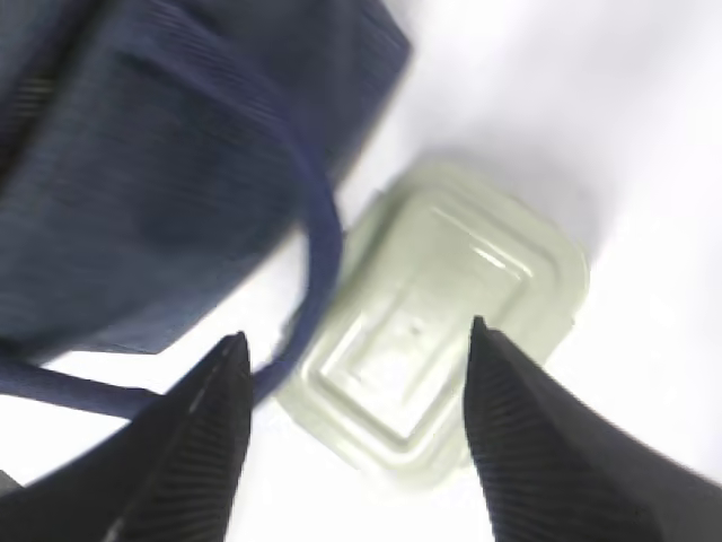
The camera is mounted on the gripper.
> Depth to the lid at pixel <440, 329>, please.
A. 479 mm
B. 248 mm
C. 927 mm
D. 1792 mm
B.
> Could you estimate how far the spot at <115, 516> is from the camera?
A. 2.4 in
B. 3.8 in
A.
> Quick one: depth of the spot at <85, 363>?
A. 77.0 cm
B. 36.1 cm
B.
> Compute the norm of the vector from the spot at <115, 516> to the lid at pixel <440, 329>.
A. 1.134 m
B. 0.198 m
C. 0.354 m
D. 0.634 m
B.
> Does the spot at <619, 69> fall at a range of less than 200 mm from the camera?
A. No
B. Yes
A.
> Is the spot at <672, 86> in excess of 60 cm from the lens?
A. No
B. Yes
A.
